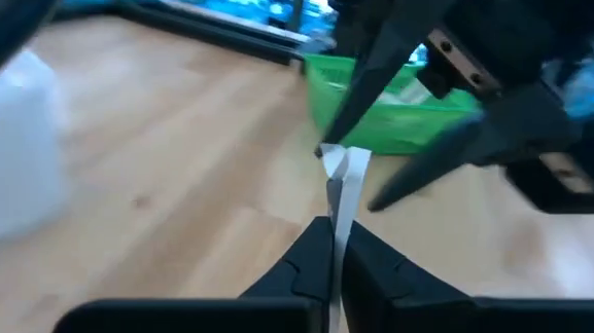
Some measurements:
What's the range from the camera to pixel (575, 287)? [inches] 8.8 inches.
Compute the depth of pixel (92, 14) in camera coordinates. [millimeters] 507 millimeters.
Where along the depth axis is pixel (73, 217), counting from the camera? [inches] 7.7 inches.
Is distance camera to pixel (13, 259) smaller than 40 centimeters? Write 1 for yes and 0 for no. 1
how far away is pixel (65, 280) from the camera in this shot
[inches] 6.4 inches.
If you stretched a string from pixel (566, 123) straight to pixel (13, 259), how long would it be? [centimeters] 26.0 centimeters.
